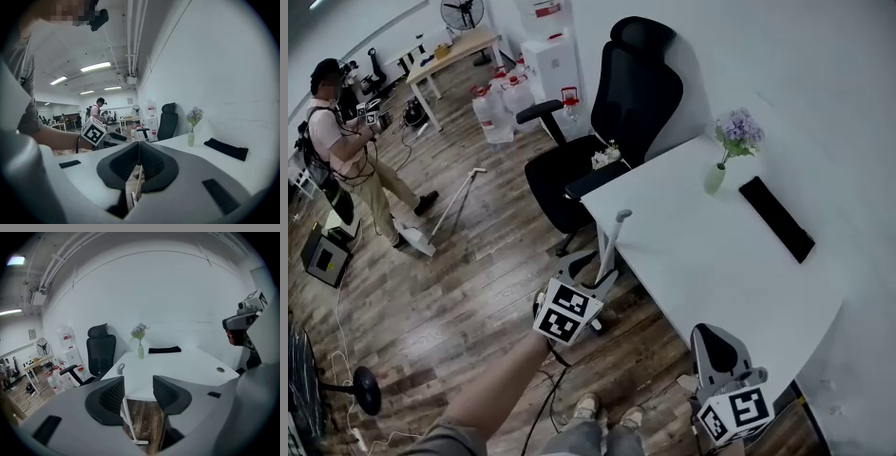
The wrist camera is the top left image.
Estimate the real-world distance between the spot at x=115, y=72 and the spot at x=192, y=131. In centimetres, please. approximately 442.3 centimetres
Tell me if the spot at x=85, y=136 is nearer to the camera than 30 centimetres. yes
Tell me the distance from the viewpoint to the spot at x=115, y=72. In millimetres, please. approximately 3497 millimetres
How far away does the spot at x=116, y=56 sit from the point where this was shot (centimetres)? approximately 248.9 centimetres
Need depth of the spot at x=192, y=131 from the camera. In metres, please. approximately 0.436 metres
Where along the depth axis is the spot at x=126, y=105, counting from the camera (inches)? approximately 198.0 inches
